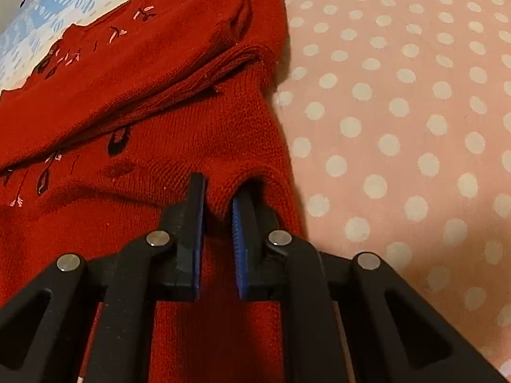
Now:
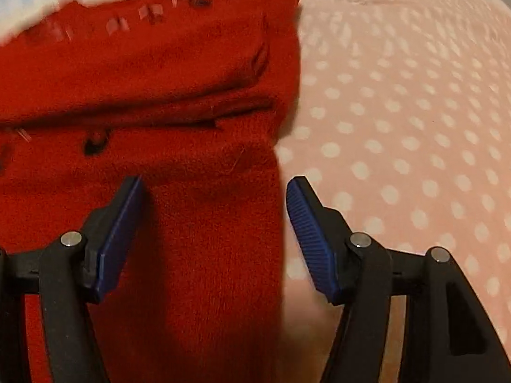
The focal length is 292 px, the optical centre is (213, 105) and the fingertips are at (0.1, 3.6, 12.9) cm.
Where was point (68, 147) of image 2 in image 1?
[94, 153]
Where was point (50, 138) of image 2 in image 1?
[77, 150]
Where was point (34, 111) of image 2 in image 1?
[59, 132]
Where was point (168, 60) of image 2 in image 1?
[162, 47]
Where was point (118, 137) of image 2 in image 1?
[135, 129]
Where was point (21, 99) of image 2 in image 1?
[47, 127]
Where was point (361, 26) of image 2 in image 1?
out of view
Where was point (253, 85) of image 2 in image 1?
[237, 44]
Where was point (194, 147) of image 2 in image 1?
[201, 117]
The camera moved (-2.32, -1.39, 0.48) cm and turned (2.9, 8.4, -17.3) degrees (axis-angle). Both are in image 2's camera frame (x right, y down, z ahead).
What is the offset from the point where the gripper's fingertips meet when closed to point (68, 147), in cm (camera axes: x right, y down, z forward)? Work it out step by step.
In image 1: (94, 153)
Lens distortion: too large to triangulate
Depth ~ 16.3 cm
Right of the camera ~ -8.9 cm
Down from the camera ~ 2.6 cm
From the fingertips = (right, down, depth) - fingertips = (-8.9, 2.6, 16.3) - (0.1, 3.6, 12.9) = (-9.0, -1.0, 3.4) cm
Would the fingertips close on that exact spot? no
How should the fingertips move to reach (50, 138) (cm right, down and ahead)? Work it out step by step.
In image 1: (77, 150)
Lens distortion: too large to triangulate
Depth ~ 17.1 cm
Right of the camera ~ -10.8 cm
Down from the camera ~ 2.2 cm
From the fingertips = (right, down, depth) - fingertips = (-10.8, 2.2, 17.1) - (0.1, 3.6, 12.9) = (-10.9, -1.4, 4.2) cm
Would the fingertips close on that exact spot? no
